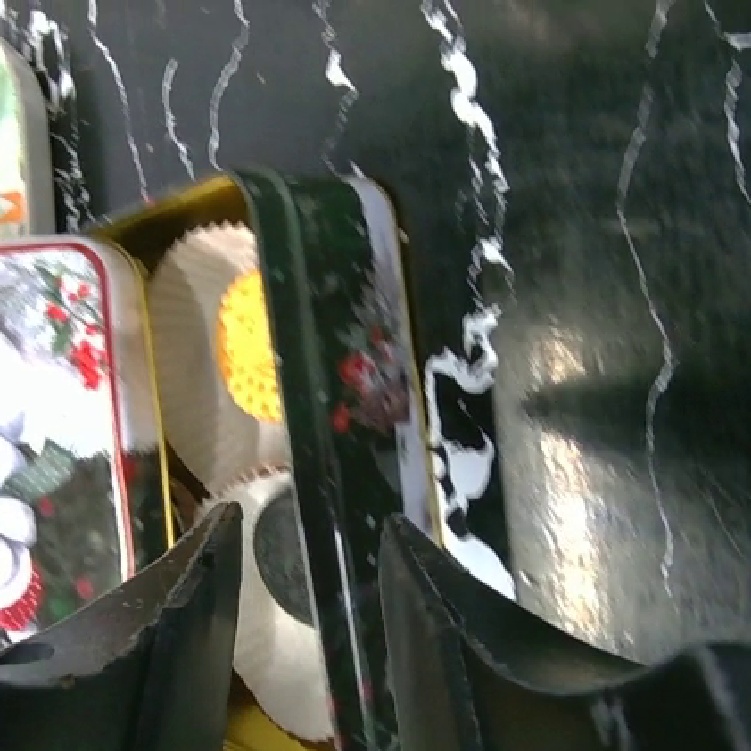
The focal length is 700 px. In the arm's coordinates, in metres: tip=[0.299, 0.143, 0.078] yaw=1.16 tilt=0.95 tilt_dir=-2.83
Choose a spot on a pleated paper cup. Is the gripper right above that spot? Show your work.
Pleated paper cup: pixel (220, 441)
Where the gripper would land: (465, 466)
Gap right in the image ≈ -0.084 m
Gap up in the image ≈ -0.003 m
Image right, in the arm's axes = (cos(yaw), sin(yaw)) = (cos(1.16), sin(1.16)) = (0.399, 0.917)
Image up, in the arm's axes = (-sin(yaw), cos(yaw)) = (-0.917, 0.399)
Move = gap right × image right + gap up × image up = -0.084 × (0.399, 0.917) + (-0.003) × (-0.917, 0.399) = (-0.031, -0.078) m
Target = tip + move = (0.299, 0.143) + (-0.031, -0.078) = (0.268, 0.065) m
Distance to move = √((-0.031)² + (-0.078)²) = 0.084 m
Lined up (within 0.02 m)? 0.084 ≥ 0.02, so no
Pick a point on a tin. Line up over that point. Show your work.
Tin: pixel (327, 236)
Where the gripper would land: (465, 466)
Gap right in the image ≈ -0.022 m
Gap up in the image ≈ 0.061 m
Image right, in the arm's axes = (cos(yaw), sin(yaw)) = (cos(1.16), sin(1.16)) = (0.399, 0.917)
Image up, in the arm's axes = (-sin(yaw), cos(yaw)) = (-0.917, 0.399)
Move = gap right × image right + gap up × image up = -0.022 × (0.399, 0.917) + 0.061 × (-0.917, 0.399) = (-0.065, 0.004) m
Target = tip + move = (0.299, 0.143) + (-0.065, 0.004) = (0.234, 0.147) m
Distance to move = √((-0.065)² + 0.004²) = 0.065 m
Lined up to begin with (within 0.02 m)? 0.065 ≥ 0.02, so no
